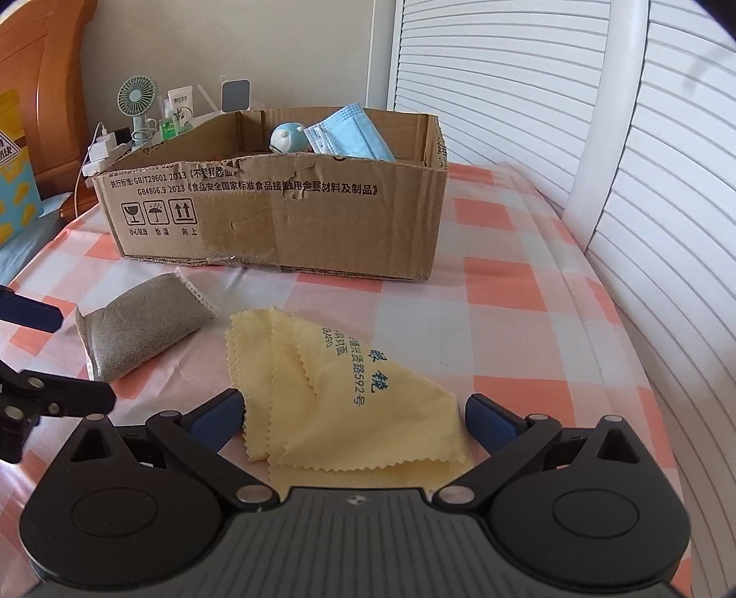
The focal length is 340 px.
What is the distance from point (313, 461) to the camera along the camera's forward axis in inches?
4.94

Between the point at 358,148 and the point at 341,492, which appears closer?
the point at 341,492

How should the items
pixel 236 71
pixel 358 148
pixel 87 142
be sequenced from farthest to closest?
pixel 236 71 > pixel 87 142 > pixel 358 148

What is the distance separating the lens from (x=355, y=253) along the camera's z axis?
0.20m

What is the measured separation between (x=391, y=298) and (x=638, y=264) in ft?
0.83

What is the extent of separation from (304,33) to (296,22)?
4.2 cm

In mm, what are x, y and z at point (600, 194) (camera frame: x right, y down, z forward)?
(249, -125, 274)

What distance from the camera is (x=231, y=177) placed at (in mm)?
177

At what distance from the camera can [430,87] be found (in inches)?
24.70

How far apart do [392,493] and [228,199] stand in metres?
0.18

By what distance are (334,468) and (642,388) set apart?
18.7cm

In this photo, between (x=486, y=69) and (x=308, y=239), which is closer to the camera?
(x=308, y=239)

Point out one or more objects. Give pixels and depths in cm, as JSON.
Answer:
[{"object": "pink-and-white checked tablecloth", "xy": [529, 322], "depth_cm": 19.4}, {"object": "cardboard box", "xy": [276, 216], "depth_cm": 19.1}, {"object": "grey fabric pouch", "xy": [137, 331], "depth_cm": 15.8}, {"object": "folded yellow wiping cloth", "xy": [340, 391], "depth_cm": 14.0}, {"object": "round blue-white plush", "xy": [288, 138], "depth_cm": 32.5}, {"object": "small fan", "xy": [136, 98], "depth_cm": 53.9}]

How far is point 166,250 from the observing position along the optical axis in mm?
220

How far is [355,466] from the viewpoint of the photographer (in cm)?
12.5

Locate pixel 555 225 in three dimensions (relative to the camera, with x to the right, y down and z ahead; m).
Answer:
(0.203, -0.093, 0.303)

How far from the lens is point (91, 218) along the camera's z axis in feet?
0.93

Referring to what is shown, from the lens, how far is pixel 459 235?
0.27 meters
